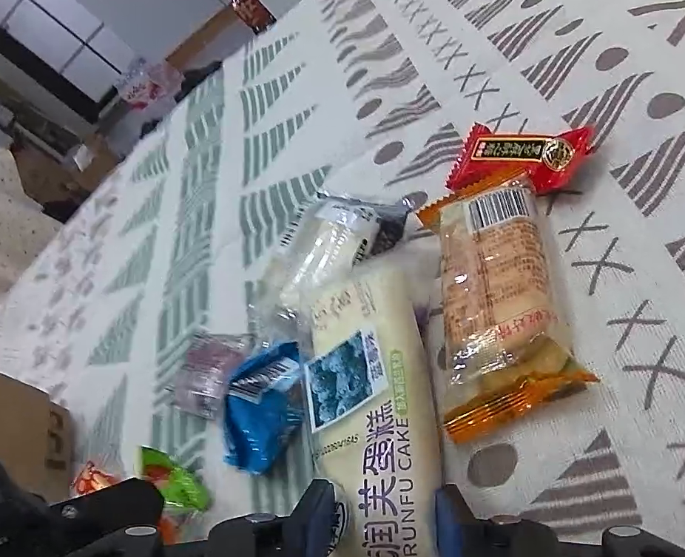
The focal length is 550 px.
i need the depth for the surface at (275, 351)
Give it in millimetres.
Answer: About 220 mm
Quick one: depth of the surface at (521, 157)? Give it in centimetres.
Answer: About 20.8 cm
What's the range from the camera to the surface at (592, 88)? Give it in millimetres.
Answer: About 217 mm
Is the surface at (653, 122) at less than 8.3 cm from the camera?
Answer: No
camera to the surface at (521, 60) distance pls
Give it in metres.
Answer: About 0.258 m
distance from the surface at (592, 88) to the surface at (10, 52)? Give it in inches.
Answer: About 136.4 in
